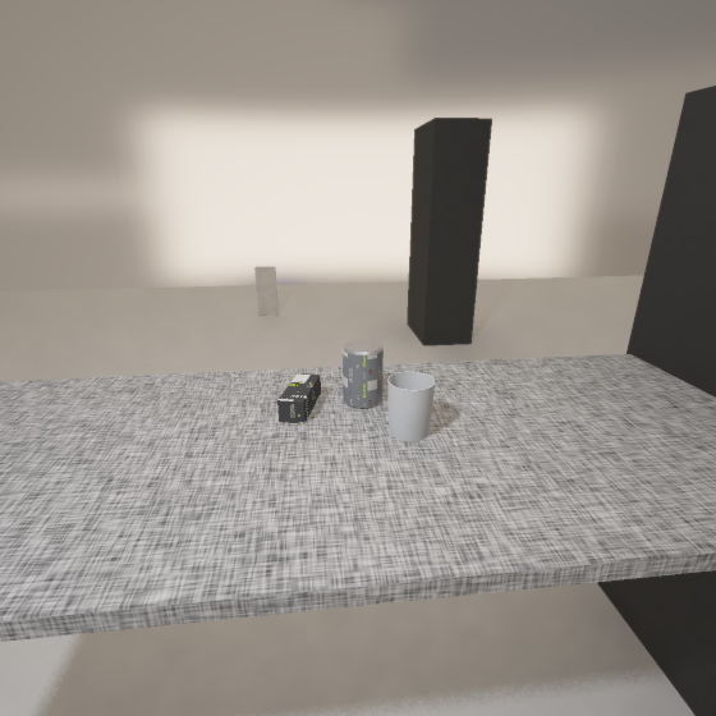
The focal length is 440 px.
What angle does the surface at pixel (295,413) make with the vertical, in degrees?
0
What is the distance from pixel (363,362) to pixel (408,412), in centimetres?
14
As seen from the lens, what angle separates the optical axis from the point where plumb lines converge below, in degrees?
69
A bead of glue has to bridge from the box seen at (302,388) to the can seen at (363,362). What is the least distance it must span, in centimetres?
5
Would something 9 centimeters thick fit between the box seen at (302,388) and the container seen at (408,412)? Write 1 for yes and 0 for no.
1
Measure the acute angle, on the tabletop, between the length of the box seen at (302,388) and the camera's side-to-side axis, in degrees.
81
